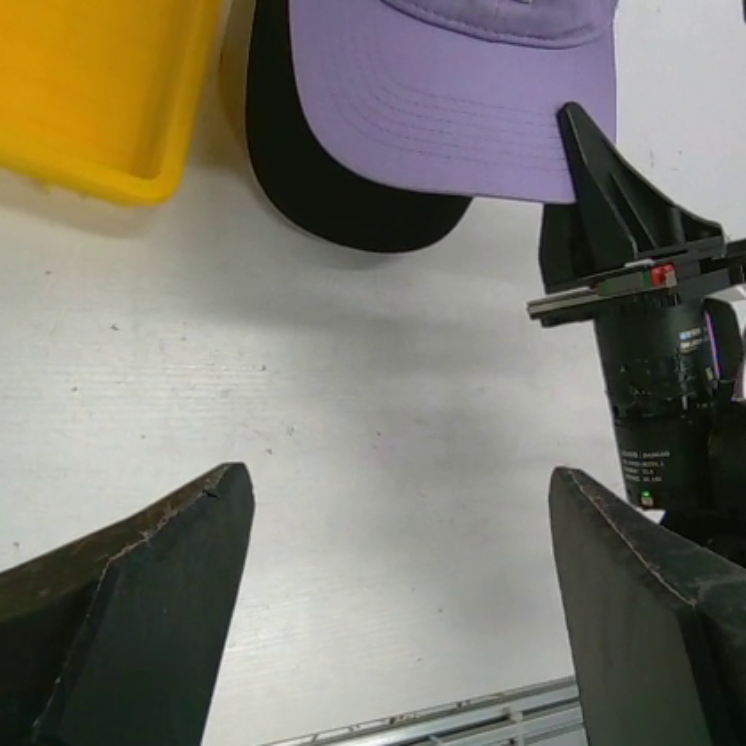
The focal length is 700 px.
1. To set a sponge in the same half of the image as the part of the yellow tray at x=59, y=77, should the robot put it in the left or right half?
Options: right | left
left
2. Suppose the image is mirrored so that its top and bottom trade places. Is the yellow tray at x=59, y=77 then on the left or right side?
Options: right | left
left
